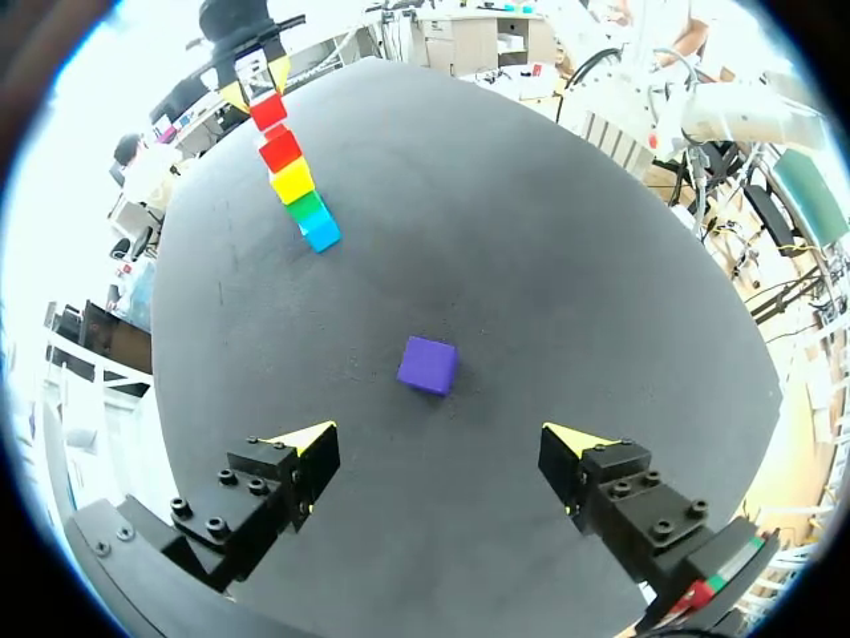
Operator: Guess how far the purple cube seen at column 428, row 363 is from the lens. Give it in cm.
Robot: 17.3 centimetres
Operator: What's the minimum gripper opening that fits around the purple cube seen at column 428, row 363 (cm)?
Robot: 3.4 centimetres
